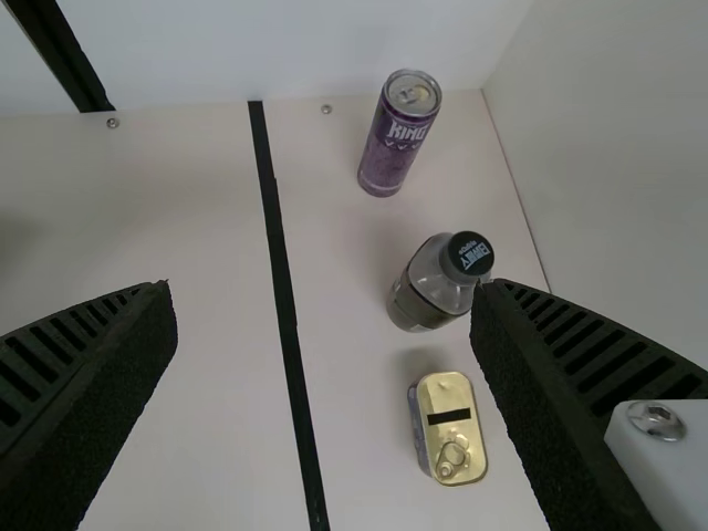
> What's the length of the vector from the black cap seen at column 470, row 253 to the purple can seen at column 412, row 96?
About 16.1 centimetres
> Grasp planning: width of the purple can seen at column 412, row 96?
About 5.1 centimetres
> Range to the black cap seen at column 470, row 253?
About 33.3 centimetres
